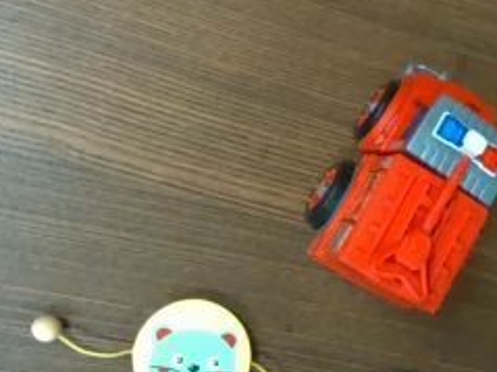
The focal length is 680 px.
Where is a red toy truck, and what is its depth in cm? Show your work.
Location: (396, 208)
Edge pixels: (363, 158), (482, 227)
Span in the image = sqrt((482 - 363)^2 + (227 - 158)^2) = 138 px
Real span ≈ 5.5 cm
Distance from the camera = focal length * real span / span in the image = 680 * 5.5 / 138 = 27.1 cm
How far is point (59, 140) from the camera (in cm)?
28.5
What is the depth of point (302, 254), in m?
0.312
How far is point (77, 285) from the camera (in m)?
0.288
